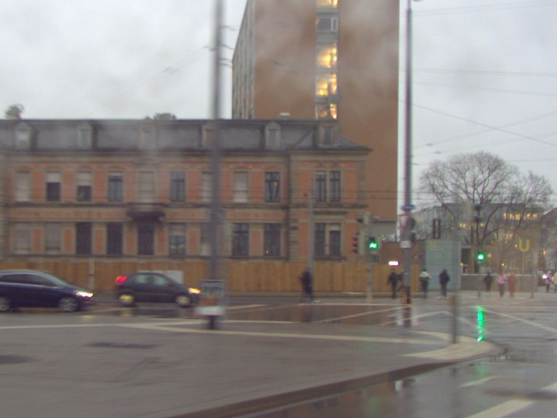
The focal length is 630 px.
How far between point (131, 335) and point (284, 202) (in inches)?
1564

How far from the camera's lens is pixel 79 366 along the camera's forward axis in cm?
851

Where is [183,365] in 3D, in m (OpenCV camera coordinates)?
(-1.37, 2.20, 9.06)

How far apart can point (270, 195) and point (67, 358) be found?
164 ft

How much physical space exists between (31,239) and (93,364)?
146 ft

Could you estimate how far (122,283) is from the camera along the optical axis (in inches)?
1053

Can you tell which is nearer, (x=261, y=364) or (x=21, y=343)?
(x=261, y=364)

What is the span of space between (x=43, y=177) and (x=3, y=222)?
4910 millimetres

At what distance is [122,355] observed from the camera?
991 centimetres

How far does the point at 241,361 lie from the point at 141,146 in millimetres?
43450

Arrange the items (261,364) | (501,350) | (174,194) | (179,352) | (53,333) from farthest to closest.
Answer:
1. (174,194)
2. (501,350)
3. (53,333)
4. (179,352)
5. (261,364)

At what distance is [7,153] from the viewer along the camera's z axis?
49.7 metres

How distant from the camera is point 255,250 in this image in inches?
2052

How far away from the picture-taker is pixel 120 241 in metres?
56.6

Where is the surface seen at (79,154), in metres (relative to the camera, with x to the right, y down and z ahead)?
(-16.36, -4.44, 50.62)

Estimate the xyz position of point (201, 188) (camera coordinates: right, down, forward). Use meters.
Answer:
(-6.31, -1.64, 51.95)

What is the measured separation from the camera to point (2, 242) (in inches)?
1905

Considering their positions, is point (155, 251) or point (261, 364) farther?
point (155, 251)

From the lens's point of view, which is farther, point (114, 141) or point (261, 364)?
point (114, 141)

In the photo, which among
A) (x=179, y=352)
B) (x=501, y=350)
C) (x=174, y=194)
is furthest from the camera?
(x=174, y=194)

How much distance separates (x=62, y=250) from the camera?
49.7 m

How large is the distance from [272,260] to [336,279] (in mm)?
4872

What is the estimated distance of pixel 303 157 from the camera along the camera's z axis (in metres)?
52.5
